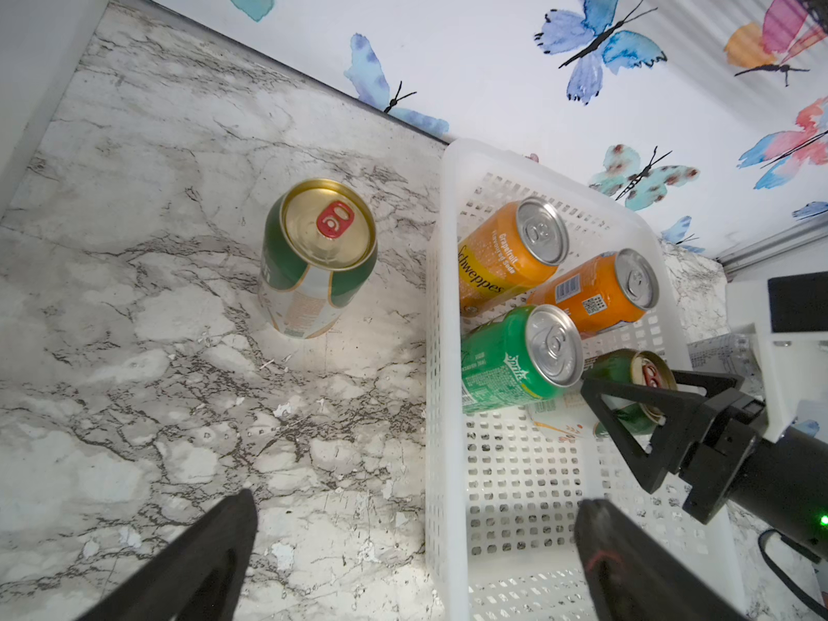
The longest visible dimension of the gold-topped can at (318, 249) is 10.7 cm.
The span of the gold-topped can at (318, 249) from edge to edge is 6.1 cm.
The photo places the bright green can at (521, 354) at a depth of 22.2 cm.
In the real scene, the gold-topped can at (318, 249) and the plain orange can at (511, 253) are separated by 13.9 cm, point to point.
